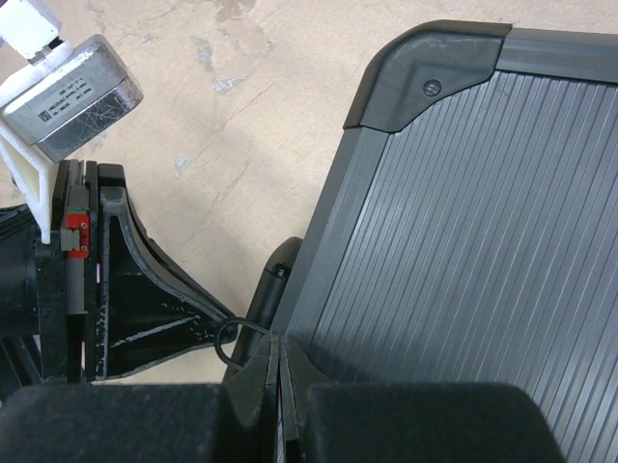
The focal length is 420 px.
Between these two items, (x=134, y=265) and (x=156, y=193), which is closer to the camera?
(x=134, y=265)

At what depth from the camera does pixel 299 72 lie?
0.967ft

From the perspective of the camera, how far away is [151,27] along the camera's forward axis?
367 mm

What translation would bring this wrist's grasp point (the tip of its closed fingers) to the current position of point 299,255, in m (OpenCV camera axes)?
(0.007, -0.029, 0.016)

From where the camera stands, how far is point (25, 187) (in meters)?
0.141

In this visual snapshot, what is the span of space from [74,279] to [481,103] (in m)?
0.167

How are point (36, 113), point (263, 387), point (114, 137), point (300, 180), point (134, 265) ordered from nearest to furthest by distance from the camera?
point (263, 387) → point (36, 113) → point (134, 265) → point (300, 180) → point (114, 137)

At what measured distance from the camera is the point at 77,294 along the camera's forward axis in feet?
0.557

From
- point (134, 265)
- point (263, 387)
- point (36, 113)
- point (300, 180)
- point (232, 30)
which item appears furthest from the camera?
point (232, 30)

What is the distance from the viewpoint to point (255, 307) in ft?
0.831

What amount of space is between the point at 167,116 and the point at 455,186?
27.1 cm

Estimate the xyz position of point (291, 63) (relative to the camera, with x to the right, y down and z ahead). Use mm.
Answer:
(-13, -120, 299)

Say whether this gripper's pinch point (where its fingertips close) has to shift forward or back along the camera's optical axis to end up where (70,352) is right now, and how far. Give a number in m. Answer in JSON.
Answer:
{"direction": "forward", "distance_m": 0.036}

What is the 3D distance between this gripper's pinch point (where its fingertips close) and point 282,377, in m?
0.044

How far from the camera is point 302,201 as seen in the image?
10.86 inches

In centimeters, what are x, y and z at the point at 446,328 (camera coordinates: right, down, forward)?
(4.3, 3.1, 13.4)

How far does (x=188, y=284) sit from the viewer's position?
225 mm

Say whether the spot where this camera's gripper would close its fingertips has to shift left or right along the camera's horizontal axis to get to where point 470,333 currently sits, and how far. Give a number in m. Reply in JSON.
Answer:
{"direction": "right", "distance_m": 0.060}

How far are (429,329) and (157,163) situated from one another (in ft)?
0.887

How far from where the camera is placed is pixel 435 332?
135 mm

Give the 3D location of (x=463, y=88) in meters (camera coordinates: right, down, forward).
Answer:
(0.052, -0.049, 0.145)

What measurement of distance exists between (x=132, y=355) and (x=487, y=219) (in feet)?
0.599

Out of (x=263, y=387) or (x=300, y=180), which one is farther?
(x=300, y=180)

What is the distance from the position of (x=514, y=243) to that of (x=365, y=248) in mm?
47

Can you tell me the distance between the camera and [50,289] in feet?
0.526

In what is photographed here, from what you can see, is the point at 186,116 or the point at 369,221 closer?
the point at 369,221

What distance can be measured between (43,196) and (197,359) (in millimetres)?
176
